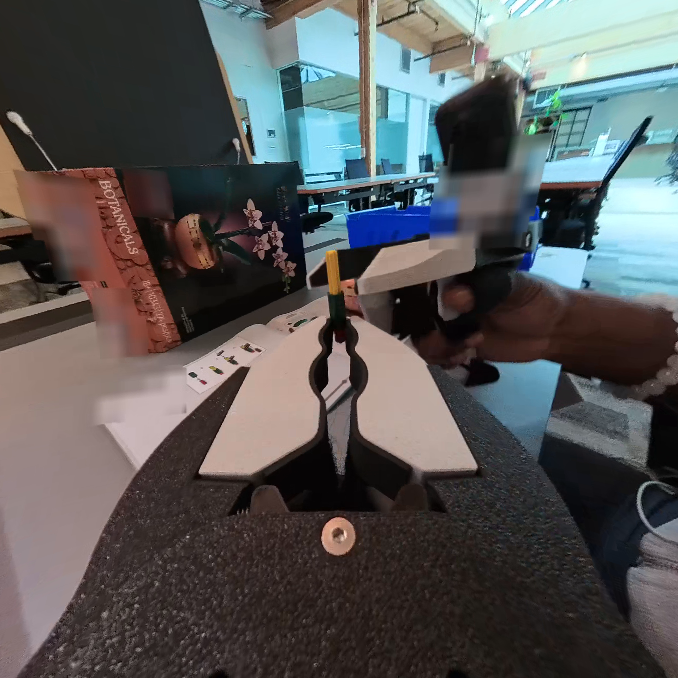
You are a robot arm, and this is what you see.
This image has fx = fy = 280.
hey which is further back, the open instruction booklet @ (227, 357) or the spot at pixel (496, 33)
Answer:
the spot at pixel (496, 33)
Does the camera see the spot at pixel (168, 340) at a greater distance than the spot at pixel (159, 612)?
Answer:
yes
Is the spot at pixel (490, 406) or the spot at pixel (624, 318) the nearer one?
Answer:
the spot at pixel (624, 318)
